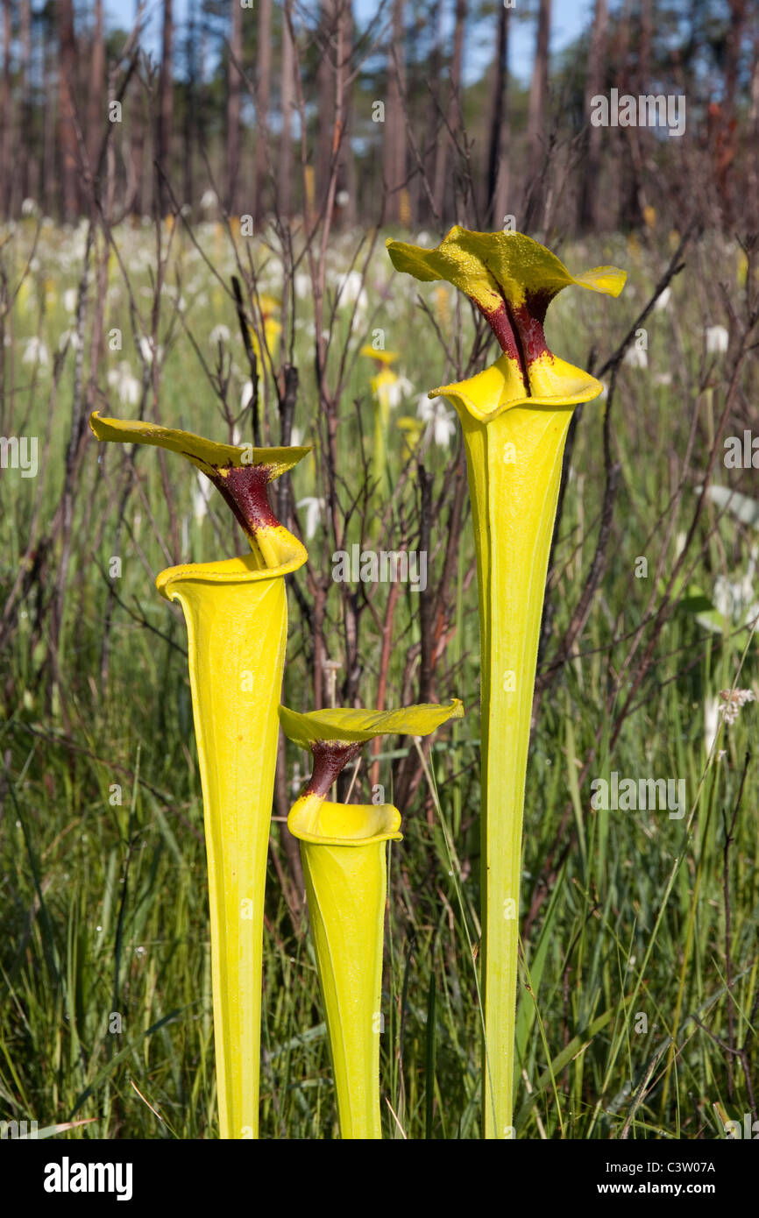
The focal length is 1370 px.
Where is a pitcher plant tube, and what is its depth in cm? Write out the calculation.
Position in the image: (509, 562)
Endpoints: (503, 1134), (515, 233)
Apparent span = sqrt((515 - 503)^2 + (1134 - 233)^2) = 901 px
Real span: about 52.0 cm
Depth = focal length * real span / apparent span = 1370 * 52.0 / 901 = 79.1 cm
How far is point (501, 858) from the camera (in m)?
0.805
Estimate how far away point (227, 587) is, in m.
0.795
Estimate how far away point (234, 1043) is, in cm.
79.8
